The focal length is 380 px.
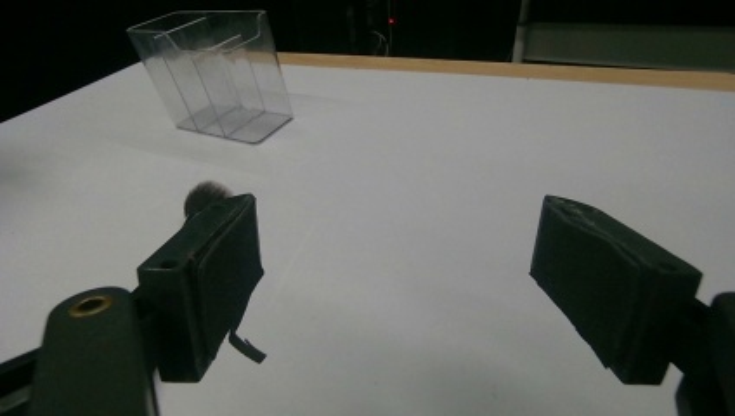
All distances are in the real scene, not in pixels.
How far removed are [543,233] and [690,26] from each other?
1.62 meters

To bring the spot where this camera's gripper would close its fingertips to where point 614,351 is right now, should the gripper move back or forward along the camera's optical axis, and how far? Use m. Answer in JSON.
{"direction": "back", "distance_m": 0.040}

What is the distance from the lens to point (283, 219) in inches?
10.27

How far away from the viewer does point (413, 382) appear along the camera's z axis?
0.16 meters

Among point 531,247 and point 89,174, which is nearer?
point 531,247

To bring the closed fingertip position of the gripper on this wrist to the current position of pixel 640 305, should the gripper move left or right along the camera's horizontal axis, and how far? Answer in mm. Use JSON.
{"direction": "right", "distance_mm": 40}

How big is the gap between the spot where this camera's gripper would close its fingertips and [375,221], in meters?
0.13

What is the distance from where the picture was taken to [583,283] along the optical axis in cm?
8.0

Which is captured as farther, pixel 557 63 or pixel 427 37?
pixel 427 37

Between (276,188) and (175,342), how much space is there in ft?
0.75

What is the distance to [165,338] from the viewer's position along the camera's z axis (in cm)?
6.8

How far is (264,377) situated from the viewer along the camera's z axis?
17.4 centimetres

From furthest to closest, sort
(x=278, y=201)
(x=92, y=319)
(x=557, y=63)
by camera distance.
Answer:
(x=557, y=63), (x=278, y=201), (x=92, y=319)

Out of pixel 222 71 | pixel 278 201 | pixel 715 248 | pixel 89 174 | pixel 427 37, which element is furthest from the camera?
pixel 427 37

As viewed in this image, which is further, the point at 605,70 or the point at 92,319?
the point at 605,70

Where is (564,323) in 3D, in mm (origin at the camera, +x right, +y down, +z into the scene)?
(90, 53, 172)

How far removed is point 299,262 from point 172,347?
159 mm

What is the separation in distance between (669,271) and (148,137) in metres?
0.44

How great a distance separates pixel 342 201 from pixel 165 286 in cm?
20.4

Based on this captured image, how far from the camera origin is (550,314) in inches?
6.96

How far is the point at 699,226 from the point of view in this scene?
20.4cm

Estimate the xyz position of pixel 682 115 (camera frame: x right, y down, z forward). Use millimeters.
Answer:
(243, -71, 288)

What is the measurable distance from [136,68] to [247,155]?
409mm

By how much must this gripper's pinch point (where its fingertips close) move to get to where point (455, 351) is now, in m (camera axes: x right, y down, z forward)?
(0.031, 0.058, 0.058)

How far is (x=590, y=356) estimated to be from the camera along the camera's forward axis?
159 mm

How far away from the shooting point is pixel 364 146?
1.053 feet

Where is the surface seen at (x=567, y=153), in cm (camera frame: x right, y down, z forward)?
(14.6, -3.9, 27.3)
